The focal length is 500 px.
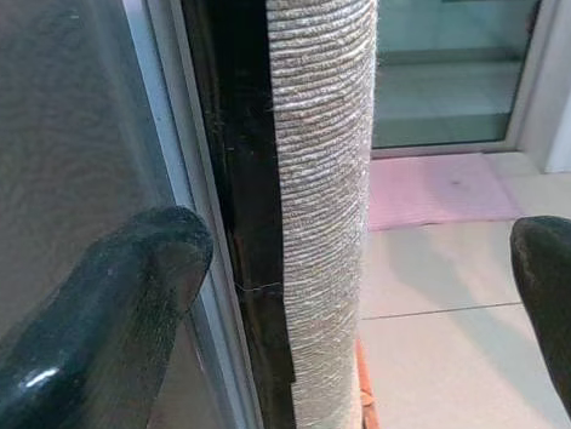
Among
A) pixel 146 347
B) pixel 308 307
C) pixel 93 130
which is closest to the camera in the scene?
pixel 146 347

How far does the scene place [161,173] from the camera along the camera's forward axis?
0.105 metres

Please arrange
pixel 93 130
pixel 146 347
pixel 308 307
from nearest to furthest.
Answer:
1. pixel 146 347
2. pixel 93 130
3. pixel 308 307

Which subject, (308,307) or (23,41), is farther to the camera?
(308,307)

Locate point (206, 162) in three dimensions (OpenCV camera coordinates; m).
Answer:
(-0.016, -0.010, 0.098)

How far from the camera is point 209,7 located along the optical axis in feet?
0.254

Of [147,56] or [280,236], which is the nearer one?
[147,56]

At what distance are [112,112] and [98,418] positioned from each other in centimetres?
5.8

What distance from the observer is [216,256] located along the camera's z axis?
0.376ft

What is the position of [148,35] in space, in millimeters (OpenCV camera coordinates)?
(-23, -30, 82)

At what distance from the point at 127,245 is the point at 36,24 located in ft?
0.137

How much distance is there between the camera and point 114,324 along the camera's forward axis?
6.6cm

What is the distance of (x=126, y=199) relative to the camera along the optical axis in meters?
0.113

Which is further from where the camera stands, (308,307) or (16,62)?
(308,307)

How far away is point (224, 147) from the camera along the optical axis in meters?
0.094

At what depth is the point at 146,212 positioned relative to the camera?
0.105m

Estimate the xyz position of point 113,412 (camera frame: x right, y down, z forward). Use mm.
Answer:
(-23, 26, 68)

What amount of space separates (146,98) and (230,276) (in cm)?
4.7

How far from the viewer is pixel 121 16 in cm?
8.5

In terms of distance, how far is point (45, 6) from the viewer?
0.270 feet

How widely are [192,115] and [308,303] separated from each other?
0.062 m

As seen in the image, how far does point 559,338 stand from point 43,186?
0.346ft

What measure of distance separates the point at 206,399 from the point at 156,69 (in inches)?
4.22
